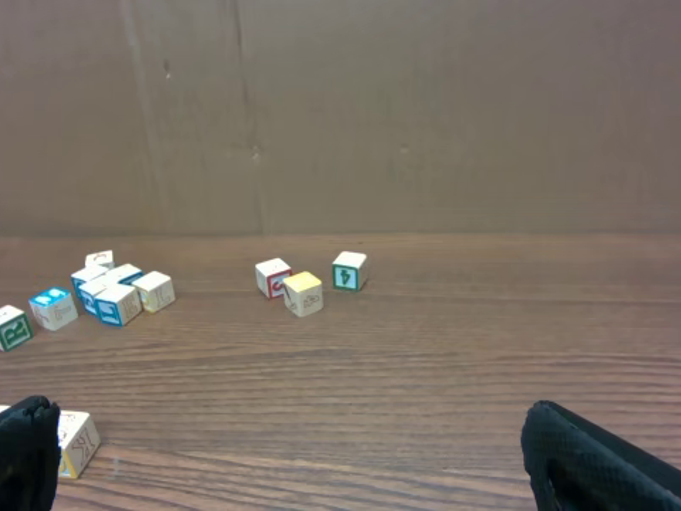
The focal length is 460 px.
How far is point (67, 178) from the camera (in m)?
0.674
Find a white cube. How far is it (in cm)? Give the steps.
Position in the image: (53, 304)
Opposite edges: (45, 291), (62, 325)
Size in pixels = √((62 − 45)² + (325 − 291)²) = 38 px
Physical size ≈ 4.0 cm
Depth = focal length × physical size ÷ size in pixels = 460 × 4.0 ÷ 38 = 48.4 cm
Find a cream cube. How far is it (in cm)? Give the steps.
Position in the image: (153, 284)
Opposite edges: (147, 274), (164, 307)
Size in pixels = √((164 − 147)² + (307 − 274)²) = 37 px
Physical size ≈ 4.0 cm
Depth = focal length × physical size ÷ size in pixels = 460 × 4.0 ÷ 37 = 49.7 cm
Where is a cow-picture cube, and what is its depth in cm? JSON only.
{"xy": [4, 324], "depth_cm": 43.5}
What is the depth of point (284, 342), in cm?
42.1
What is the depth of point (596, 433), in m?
0.076
